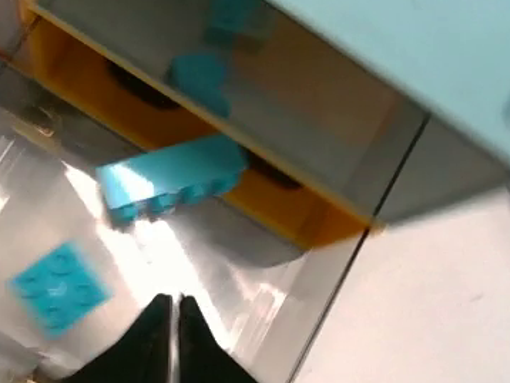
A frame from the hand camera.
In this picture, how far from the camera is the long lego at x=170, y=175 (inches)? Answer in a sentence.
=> The long lego at x=170, y=175 sits 9.4 inches from the camera.
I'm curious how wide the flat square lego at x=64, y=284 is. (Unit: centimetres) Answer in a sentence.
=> The flat square lego at x=64, y=284 is approximately 3.2 centimetres in width.
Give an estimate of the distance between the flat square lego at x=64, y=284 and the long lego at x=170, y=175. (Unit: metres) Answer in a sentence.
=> The straight-line distance between the flat square lego at x=64, y=284 and the long lego at x=170, y=175 is 0.065 metres.
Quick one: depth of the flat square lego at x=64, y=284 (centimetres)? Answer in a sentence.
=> The range from the camera to the flat square lego at x=64, y=284 is 23.9 centimetres.
